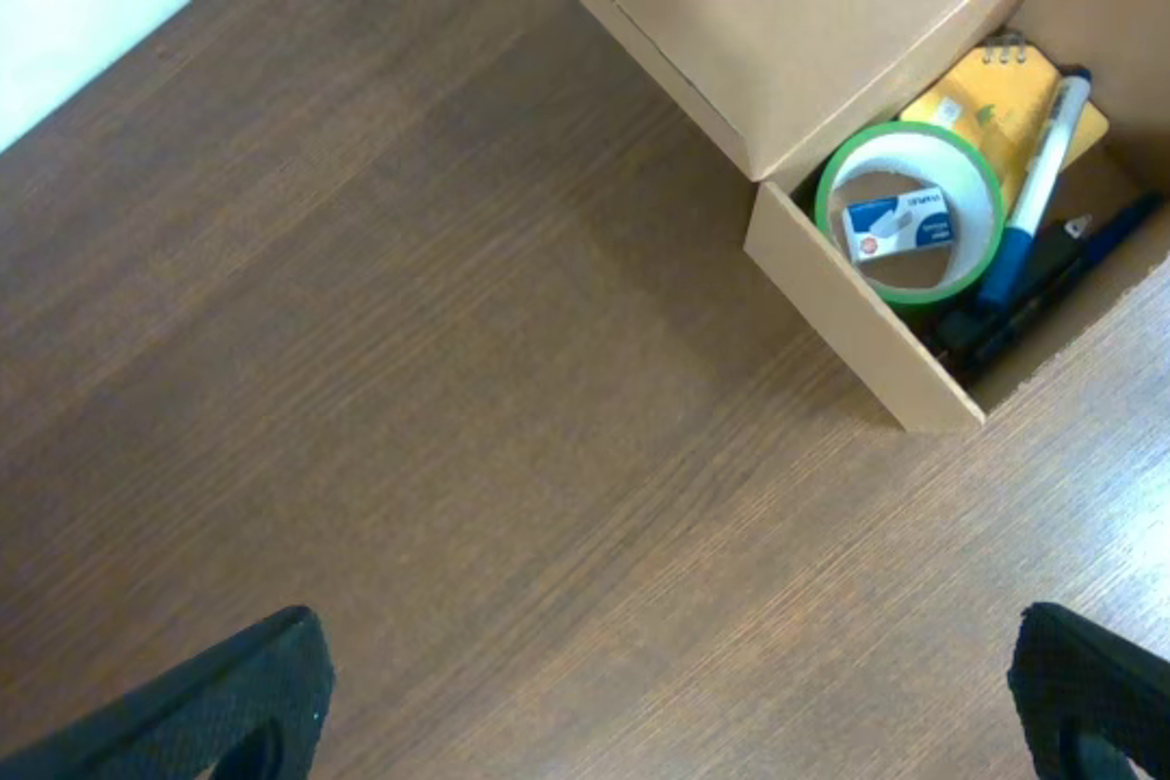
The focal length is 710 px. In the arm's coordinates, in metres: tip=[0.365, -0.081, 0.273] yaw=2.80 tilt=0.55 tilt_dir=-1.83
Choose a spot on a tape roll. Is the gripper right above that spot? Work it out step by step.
Tape roll: at (917, 150)
Going straight down, the gripper lands at: (704, 504)
Error right in the image ≈ 0.105 m
Error up in the image ≈ 0.179 m
Image right, in the arm's axes = (cos(yaw), sin(yaw)) = (cos(2.80), sin(2.80)) = (-0.942, 0.335)
Image up, in the arm's axes = (-sin(yaw), cos(yaw)) = (-0.335, -0.942)
Move = error right × image right + error up × image up = 0.105 × (-0.942, 0.335) + 0.179 × (-0.335, -0.942) = (-0.159, -0.133) m
New position = tip + move = (0.365, -0.081) + (-0.159, -0.133) = (0.206, -0.214) m
Distance to move = √((-0.159)² + (-0.133)²) = 0.207 m
Lined up (within 0.02 m)? 0.207 ≥ 0.02, so no
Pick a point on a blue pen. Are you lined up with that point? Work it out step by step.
Blue pen: at (1075, 85)
Going straight down, the gripper lands at: (704, 504)
Error right in the image ≈ 0.187 m
Error up in the image ≈ 0.215 m
Image right, in the arm's axes = (cos(yaw), sin(yaw)) = (cos(2.80), sin(2.80)) = (-0.942, 0.335)
Image up, in the arm's axes = (-sin(yaw), cos(yaw)) = (-0.335, -0.942)
Move = error right × image right + error up × image up = 0.187 × (-0.942, 0.335) + 0.215 × (-0.335, -0.942) = (-0.248, -0.140) m
New position = tip + move = (0.365, -0.081) + (-0.248, -0.140) = (0.117, -0.221) m
Distance to move = √((-0.248)² + (-0.140)²) = 0.285 m
Lined up (within 0.02 m)? 0.285 ≥ 0.02, so no
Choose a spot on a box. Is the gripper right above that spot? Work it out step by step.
Box: at (787, 72)
Going straight down, the gripper lands at: (704, 504)
Error right in the image ≈ 0.034 m
Error up in the image ≈ 0.183 m
Image right, in the arm's axes = (cos(yaw), sin(yaw)) = (cos(2.80), sin(2.80)) = (-0.942, 0.335)
Image up, in the arm's axes = (-sin(yaw), cos(yaw)) = (-0.335, -0.942)
Move = error right × image right + error up × image up = 0.034 × (-0.942, 0.335) + 0.183 × (-0.335, -0.942) = (-0.093, -0.161) m
New position = tip + move = (0.365, -0.081) + (-0.093, -0.161) = (0.272, -0.242) m
Distance to move = √((-0.093)² + (-0.161)²) = 0.186 m
Lined up (within 0.02 m)? 0.186 ≥ 0.02, so no
